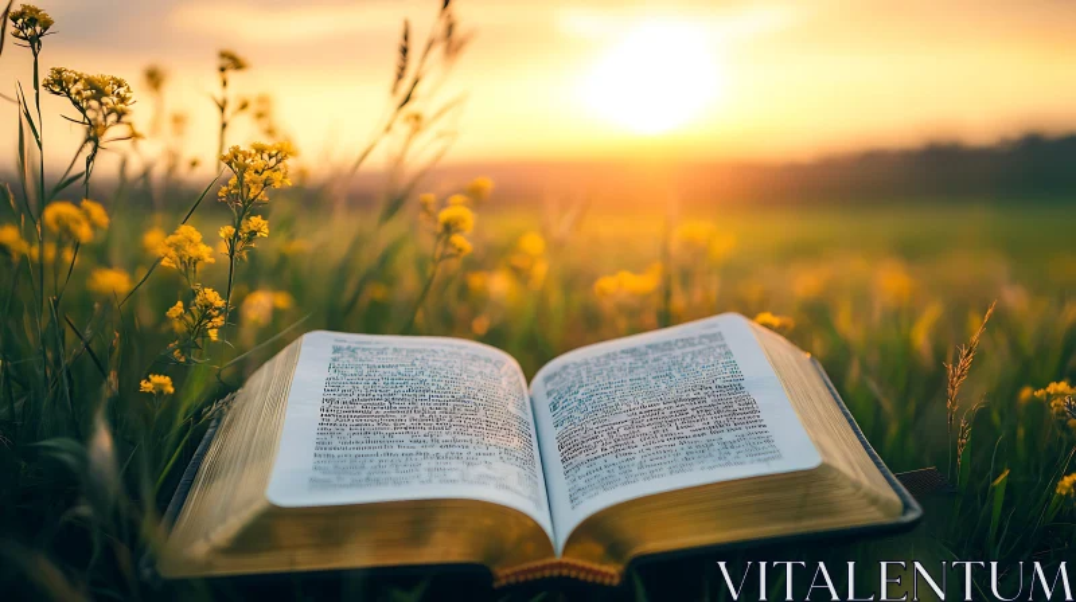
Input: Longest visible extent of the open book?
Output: Around 272 millimeters.
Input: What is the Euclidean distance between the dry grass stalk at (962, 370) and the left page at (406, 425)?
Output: Around 245 millimeters.
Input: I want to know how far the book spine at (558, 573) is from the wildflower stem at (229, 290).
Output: Around 178 millimeters.
